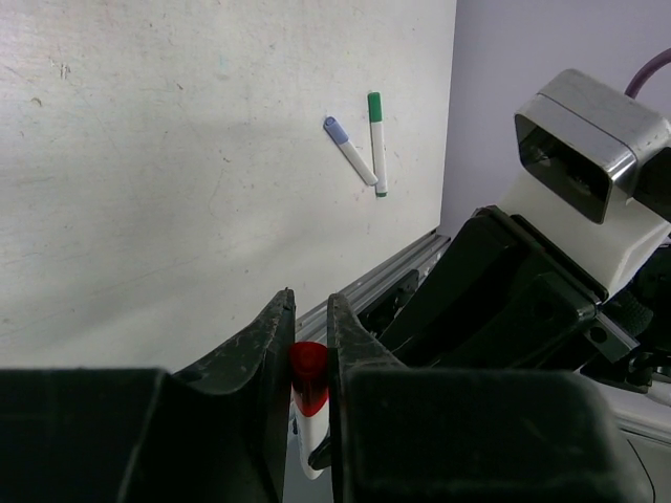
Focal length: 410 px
Depth to the white barrel at (309,447), please. Report lengths in metres. 0.166 meters
What's the range from the camera to the point at (532,424)? Report lengths in metres. 0.031 meters
Which lies at the greater depth: the point at (131,44) or the point at (429,24)? The point at (429,24)
